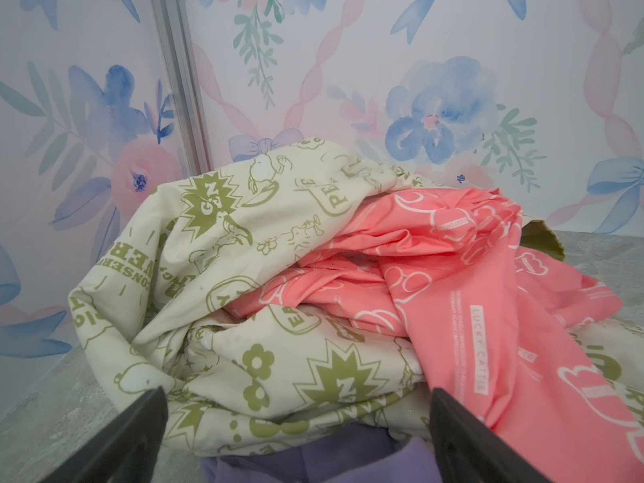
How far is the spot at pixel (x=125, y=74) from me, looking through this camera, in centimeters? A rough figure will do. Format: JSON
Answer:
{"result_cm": 34}
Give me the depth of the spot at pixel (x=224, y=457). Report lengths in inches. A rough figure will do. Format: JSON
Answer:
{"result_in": 6}
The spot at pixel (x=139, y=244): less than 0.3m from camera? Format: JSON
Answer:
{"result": true}
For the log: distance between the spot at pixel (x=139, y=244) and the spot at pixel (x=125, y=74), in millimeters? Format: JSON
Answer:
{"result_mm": 303}
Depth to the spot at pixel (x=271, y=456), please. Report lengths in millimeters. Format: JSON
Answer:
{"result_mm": 145}
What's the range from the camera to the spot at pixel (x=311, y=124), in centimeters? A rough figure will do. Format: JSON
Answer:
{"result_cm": 45}
